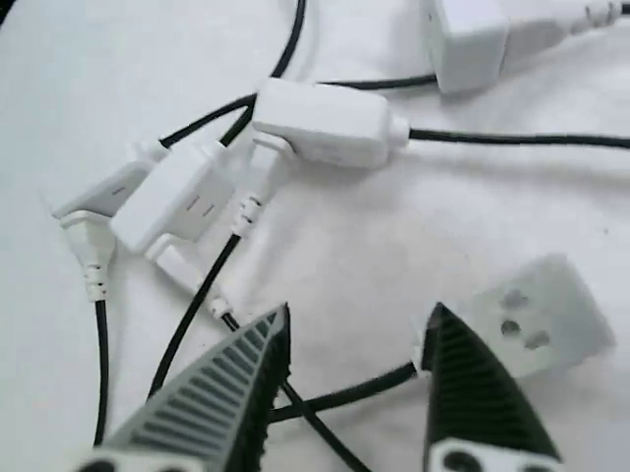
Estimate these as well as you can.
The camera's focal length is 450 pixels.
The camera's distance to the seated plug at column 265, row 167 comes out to 15.4cm.
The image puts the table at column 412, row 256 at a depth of 14.7cm.
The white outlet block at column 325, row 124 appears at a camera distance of 14.3cm.
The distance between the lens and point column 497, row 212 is 14.2cm.
